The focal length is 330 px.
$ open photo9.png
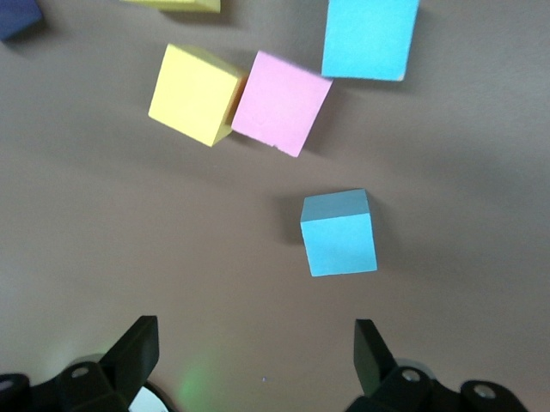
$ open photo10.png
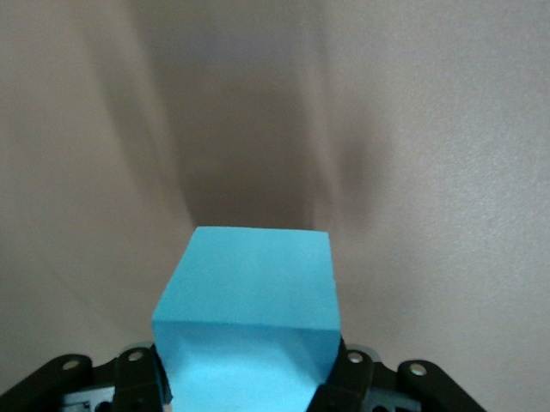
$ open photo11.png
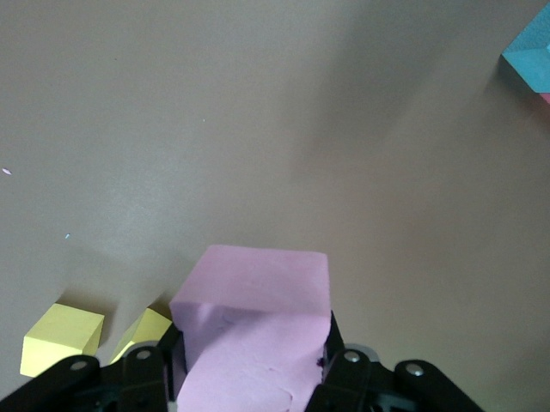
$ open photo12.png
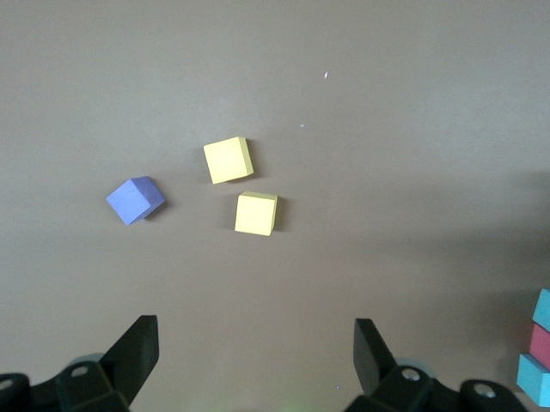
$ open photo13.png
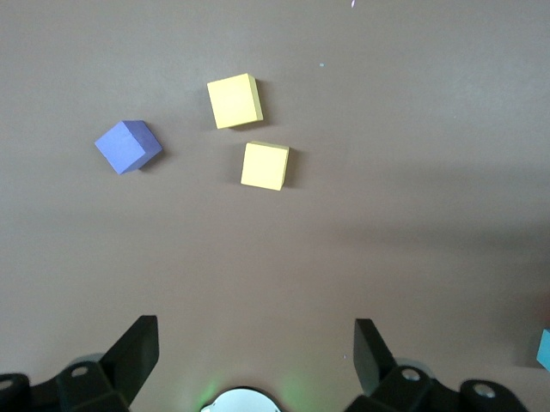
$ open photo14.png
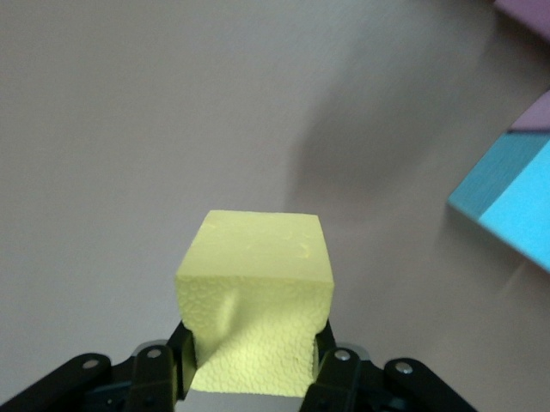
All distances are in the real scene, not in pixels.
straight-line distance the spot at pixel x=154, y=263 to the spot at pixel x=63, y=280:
10.3 centimeters
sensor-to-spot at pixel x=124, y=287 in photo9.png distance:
44.1 centimeters
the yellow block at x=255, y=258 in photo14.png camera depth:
13.9 centimeters
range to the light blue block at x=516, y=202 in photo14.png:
18.9 centimeters
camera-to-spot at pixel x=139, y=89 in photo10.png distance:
17.7 centimeters
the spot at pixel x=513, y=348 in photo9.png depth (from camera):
38.7 centimeters
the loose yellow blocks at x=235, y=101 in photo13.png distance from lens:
46.4 centimeters
